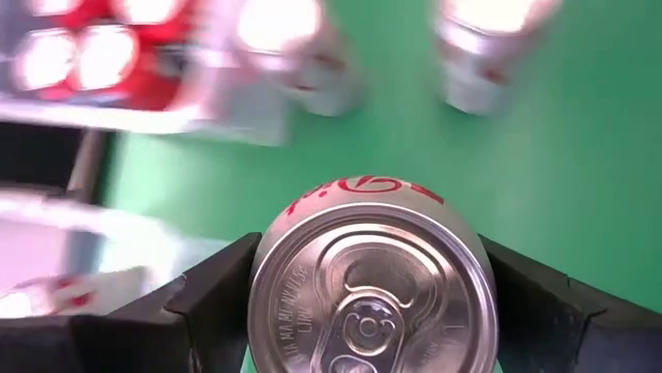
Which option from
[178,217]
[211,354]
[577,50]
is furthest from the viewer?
[178,217]

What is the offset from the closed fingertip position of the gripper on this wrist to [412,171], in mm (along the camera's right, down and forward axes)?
(63, -36, 206)

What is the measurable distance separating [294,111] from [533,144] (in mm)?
232

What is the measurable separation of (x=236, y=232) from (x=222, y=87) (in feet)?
0.59

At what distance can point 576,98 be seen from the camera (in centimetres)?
28.2

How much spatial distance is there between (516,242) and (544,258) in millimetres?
24

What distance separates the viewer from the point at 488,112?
295mm

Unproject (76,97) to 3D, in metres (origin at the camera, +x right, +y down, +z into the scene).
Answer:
(-0.191, -0.068, 0.246)

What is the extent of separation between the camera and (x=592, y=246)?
265 mm

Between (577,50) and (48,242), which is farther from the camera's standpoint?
(48,242)

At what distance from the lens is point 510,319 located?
0.08m

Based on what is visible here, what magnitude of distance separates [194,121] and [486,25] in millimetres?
189

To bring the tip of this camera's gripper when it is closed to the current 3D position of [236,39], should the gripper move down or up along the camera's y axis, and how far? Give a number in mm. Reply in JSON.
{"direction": "up", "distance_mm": 120}

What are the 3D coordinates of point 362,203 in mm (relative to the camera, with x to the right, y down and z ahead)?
(7, 3, 81)

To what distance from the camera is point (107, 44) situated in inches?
9.46

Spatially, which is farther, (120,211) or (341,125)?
(120,211)

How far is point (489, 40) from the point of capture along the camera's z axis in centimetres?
19.3

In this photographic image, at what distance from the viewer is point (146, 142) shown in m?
0.42

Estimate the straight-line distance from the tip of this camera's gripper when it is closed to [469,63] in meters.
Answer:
0.16

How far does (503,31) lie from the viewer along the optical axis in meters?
0.19

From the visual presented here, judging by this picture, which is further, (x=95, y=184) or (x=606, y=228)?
(x=95, y=184)

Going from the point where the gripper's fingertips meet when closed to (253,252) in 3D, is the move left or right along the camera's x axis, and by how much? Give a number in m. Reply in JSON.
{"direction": "left", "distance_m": 0.032}

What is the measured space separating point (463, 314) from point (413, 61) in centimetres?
29.9

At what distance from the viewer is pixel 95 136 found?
415 mm

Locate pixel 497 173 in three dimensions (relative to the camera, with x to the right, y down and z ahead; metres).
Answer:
(0.143, -0.014, 0.293)

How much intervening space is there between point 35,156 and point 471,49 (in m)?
0.51

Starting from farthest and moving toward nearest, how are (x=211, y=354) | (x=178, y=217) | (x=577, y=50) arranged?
(x=178, y=217), (x=577, y=50), (x=211, y=354)
